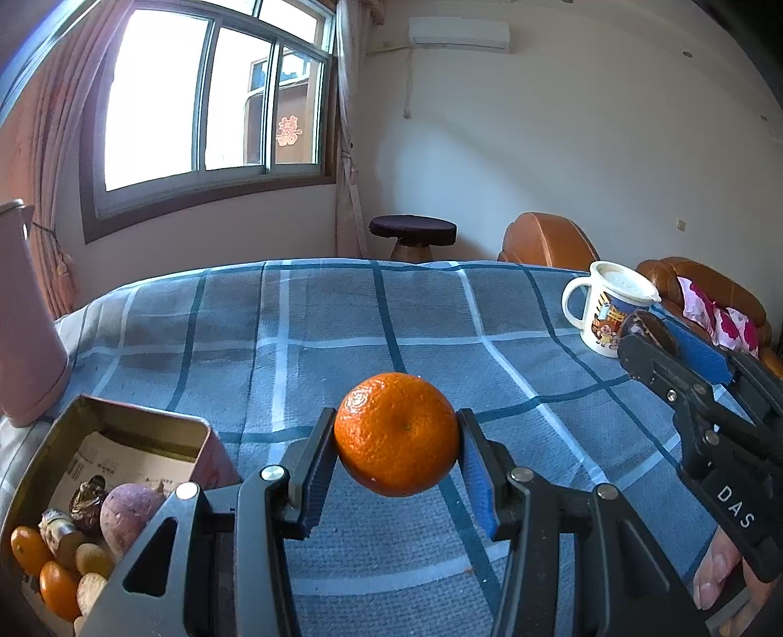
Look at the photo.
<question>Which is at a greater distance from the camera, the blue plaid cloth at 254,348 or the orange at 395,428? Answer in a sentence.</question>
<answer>Between the blue plaid cloth at 254,348 and the orange at 395,428, the object deeper in the scene is the blue plaid cloth.</answer>
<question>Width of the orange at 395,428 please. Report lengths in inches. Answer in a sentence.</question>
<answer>Measured across, the orange at 395,428 comes to 1.7 in.</answer>
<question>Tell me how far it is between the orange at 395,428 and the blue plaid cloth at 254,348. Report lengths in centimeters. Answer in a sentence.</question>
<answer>Measured in 3D, the distance from the orange at 395,428 to the blue plaid cloth at 254,348 is 21.9 cm.</answer>
